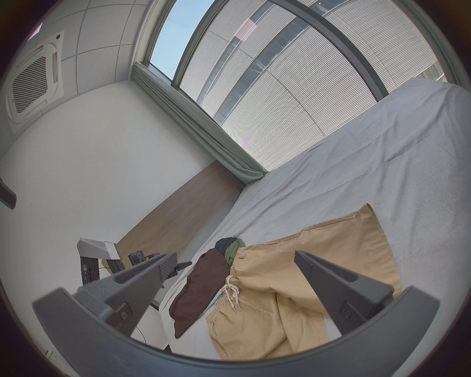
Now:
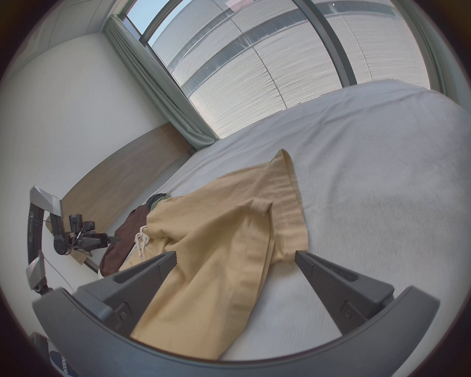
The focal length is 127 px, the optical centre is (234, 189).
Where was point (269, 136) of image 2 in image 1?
[335, 175]
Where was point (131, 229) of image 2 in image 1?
[208, 275]
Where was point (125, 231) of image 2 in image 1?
[200, 277]
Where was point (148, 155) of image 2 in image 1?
[202, 195]
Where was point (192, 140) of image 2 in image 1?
[241, 176]
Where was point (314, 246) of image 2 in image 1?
[402, 284]
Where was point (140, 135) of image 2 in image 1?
[192, 176]
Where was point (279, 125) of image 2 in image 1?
[338, 161]
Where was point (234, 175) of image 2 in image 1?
[324, 228]
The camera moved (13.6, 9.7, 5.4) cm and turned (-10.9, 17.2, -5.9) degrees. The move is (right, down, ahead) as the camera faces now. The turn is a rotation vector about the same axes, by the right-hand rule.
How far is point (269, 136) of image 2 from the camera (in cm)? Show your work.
Same point in image 1: (335, 175)
Lens distortion: too large to triangulate
Estimated depth ≈ 46.3 cm
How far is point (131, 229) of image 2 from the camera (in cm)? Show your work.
Same point in image 1: (208, 275)
Lens distortion: too large to triangulate
Estimated depth ≈ 42.2 cm
